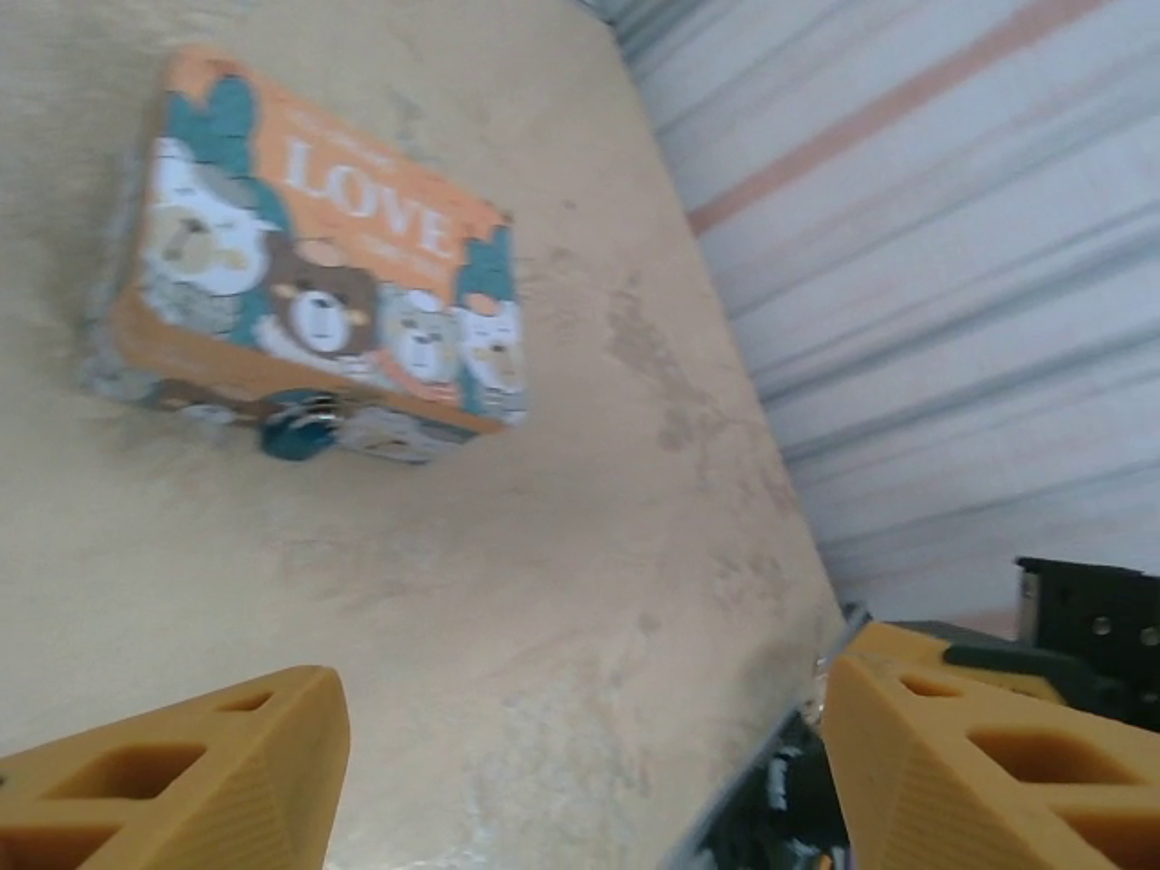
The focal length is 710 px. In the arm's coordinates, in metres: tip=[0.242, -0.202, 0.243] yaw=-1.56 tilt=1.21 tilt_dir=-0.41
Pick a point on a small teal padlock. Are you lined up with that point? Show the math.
Small teal padlock: pixel (296, 434)
Spot straight below the gripper: (57, 790)
Gap right in the picture ≈ 0.036 m
Gap up in the picture ≈ 0.141 m
Picture right, in the arm's axes = (cos(yaw), sin(yaw)) = (cos(-1.56), sin(-1.56)) = (0.011, -1.000)
Picture up, in the arm's axes = (-sin(yaw), cos(yaw)) = (1.000, 0.011)
Move = gap right × picture right + gap up × picture up = 0.036 × (0.011, -1.000) + 0.141 × (1.000, 0.011) = (0.141, -0.034) m
Goal = tip + move = (0.242, -0.202) + (0.141, -0.034) = (0.383, -0.236) m
Length of the move = √(0.141² + (-0.034)²) = 0.145 m
Lined up (within 0.02 m)? 0.145 ≥ 0.02, so no
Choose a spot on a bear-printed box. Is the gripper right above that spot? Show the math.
Bear-printed box: pixel (296, 270)
Spot straight below the gripper: (57, 790)
Gap right in the picture ≈ -0.002 m
Gap up in the picture ≈ 0.177 m
Picture right, in the arm's axes = (cos(yaw), sin(yaw)) = (cos(-1.56), sin(-1.56)) = (0.011, -1.000)
Picture up, in the arm's axes = (-sin(yaw), cos(yaw)) = (1.000, 0.011)
Move = gap right × picture right + gap up × picture up = -0.002 × (0.011, -1.000) + 0.177 × (1.000, 0.011) = (0.177, 0.004) m
Goal = tip + move = (0.242, -0.202) + (0.177, 0.004) = (0.419, -0.198) m
Length of the move = √(0.177² + 0.004²) = 0.177 m
Lined up (within 0.02 m)? 0.177 ≥ 0.02, so no
